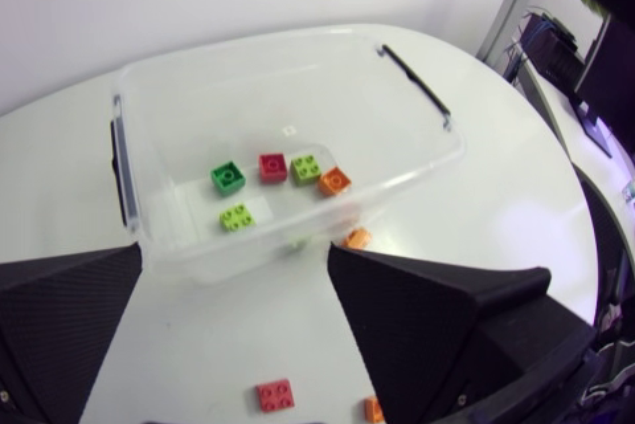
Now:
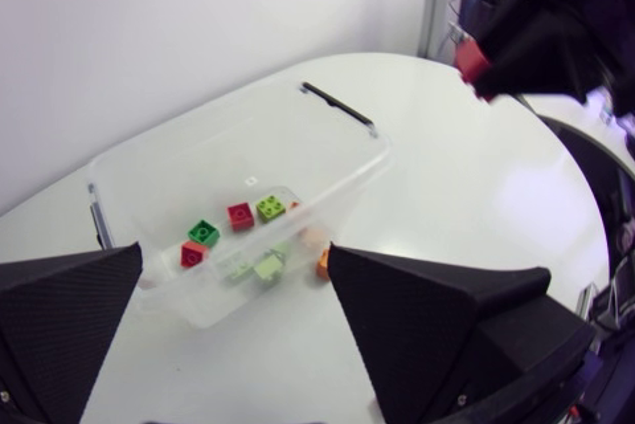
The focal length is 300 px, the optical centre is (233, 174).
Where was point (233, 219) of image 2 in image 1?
[264, 169]
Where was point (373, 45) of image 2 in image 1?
[436, 31]
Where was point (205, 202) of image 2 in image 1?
[237, 141]
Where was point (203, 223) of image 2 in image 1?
[230, 165]
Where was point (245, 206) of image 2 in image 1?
[280, 157]
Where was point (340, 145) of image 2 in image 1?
[406, 125]
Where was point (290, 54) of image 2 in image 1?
[355, 12]
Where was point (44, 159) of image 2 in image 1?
[68, 59]
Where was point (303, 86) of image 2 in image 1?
[382, 48]
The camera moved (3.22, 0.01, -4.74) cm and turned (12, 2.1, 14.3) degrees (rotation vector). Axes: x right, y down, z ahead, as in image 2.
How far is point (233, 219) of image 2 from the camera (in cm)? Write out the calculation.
Same point in image 1: (264, 169)
Lens distortion: small
Without the rotation = (264, 169) rotated by (-12, -2.1, -14.3) degrees = (259, 226)
Shift in x = 259 − 233 = 26 px
Pixels from centre = 259 − 233 = 26 px
Depth = (focal length × move right − pixels from centre × move ahead) / shift = (300 × 3.22 − 26 × (-4.74)) / 26 = (966 − (-123.24)) / 26 = 1089.24 / 26 = 41.9 cm
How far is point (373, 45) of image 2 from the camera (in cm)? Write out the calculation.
Same point in image 1: (436, 31)
Lens distortion: too large to triangulate
Depth ≈ 95.7 cm
